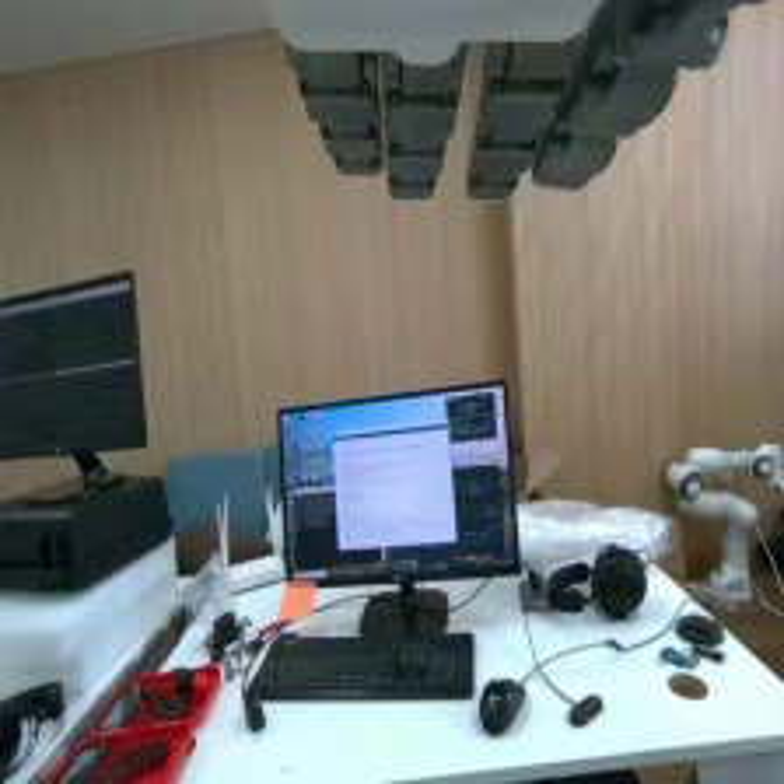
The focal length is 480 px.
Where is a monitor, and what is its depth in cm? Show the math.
Position in the image: (397, 484)
Edges: (283, 512), (513, 494)
Span in pixels = sqrt((513 - 283)^2 + (512 - 494)^2) = 231 px
Real span ≈ 53.7 cm
Depth = focal length * real span / span in pixels = 480 * 53.7 / 231 = 111.6 cm
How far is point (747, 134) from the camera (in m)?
2.596
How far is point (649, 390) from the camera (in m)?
2.623
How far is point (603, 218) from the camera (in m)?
2.595
